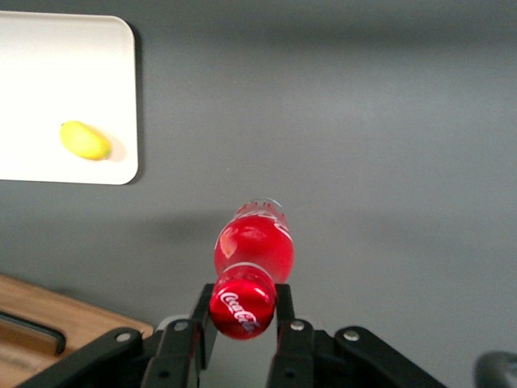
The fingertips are 0.39 m off the table.
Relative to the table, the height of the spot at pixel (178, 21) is 0.00 m.
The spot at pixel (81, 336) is 0.09 m above the table.
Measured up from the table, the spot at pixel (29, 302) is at 0.05 m.
